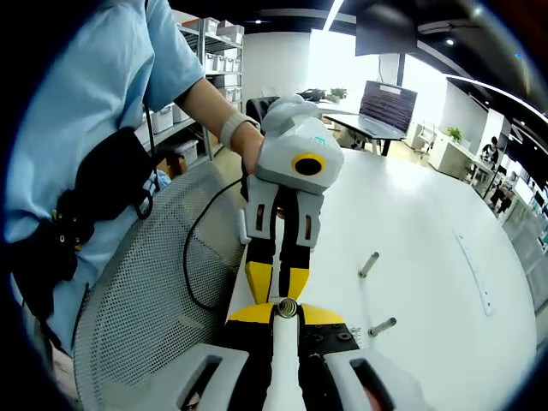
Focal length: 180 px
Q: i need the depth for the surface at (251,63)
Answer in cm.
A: The z-distance from the camera to the surface at (251,63) is 305.8 centimeters.
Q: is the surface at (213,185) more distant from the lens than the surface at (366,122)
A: no
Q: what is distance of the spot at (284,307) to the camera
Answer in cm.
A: The spot at (284,307) has a depth from the camera of 10.8 centimeters.
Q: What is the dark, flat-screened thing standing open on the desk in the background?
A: It looks like an open laptop.
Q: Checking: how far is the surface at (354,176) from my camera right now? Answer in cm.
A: The distance from the camera to the surface at (354,176) is 53.1 centimeters.
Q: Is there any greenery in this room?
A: Yes, there are green plants in the background.
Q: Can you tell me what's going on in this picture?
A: A person in a light blue top holds a grey and white gripper device with yellow-tipped fingers over a white table in an office, with another yellow-tipped gripper in the foreground.
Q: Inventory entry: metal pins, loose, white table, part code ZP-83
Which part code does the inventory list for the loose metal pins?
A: The inventory lists part code ZP-83 for the loose metal pins.
